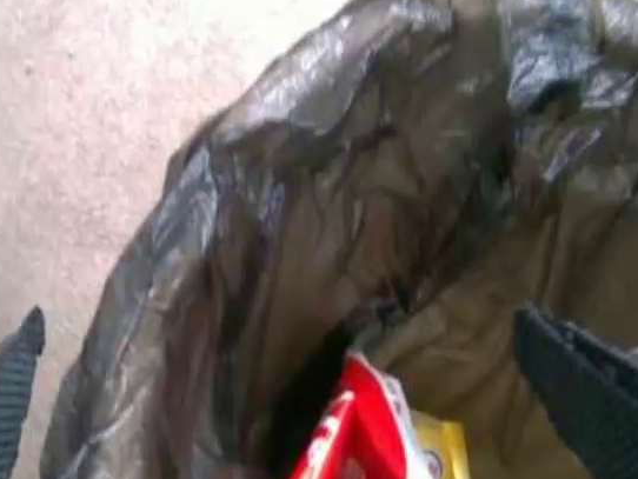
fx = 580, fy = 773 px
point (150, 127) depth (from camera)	47.2cm.
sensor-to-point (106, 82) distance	47.8cm.
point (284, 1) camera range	55.1cm.
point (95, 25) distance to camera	49.8cm.
